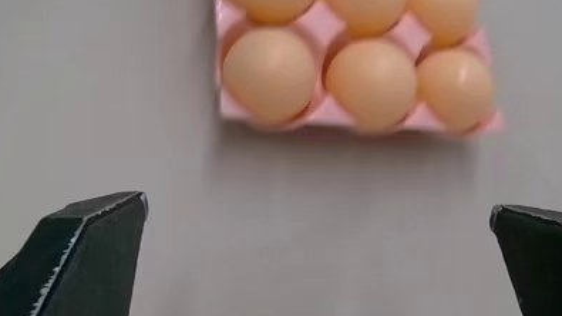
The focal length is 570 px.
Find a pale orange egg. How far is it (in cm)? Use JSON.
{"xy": [454, 80], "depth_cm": 24.9}
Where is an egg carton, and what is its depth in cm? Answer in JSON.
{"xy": [322, 30], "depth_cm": 24.4}
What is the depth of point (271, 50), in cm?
22.2
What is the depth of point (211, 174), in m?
0.237
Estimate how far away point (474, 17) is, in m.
0.269
